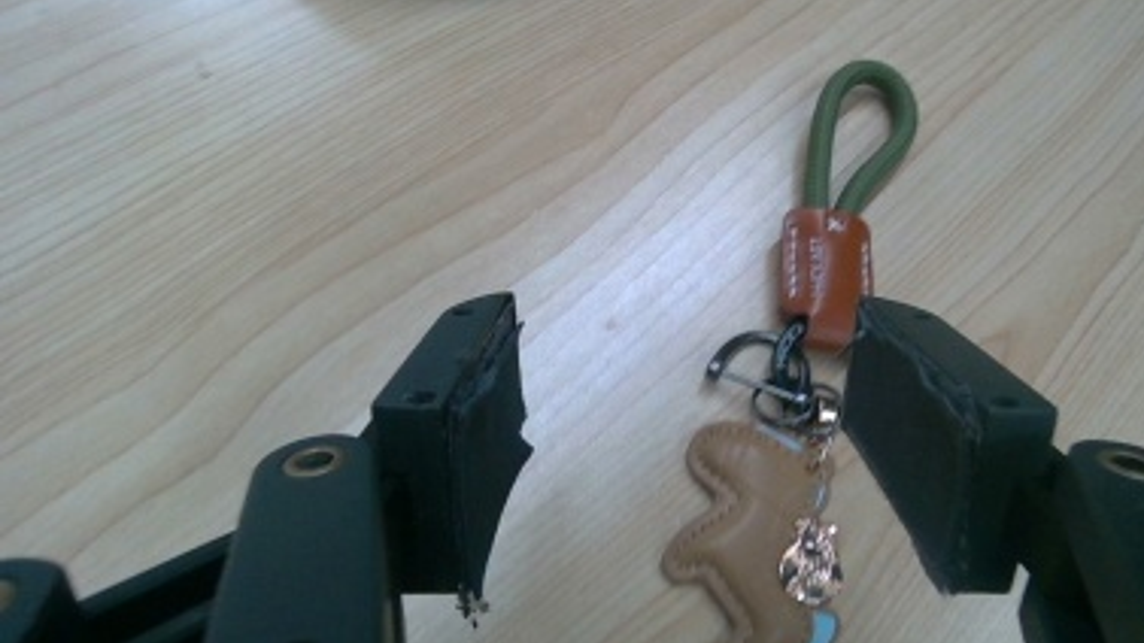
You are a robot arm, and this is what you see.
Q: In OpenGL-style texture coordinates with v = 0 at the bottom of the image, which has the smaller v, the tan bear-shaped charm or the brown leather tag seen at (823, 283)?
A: the tan bear-shaped charm
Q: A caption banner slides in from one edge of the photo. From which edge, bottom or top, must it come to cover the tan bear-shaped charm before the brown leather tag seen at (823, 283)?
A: bottom
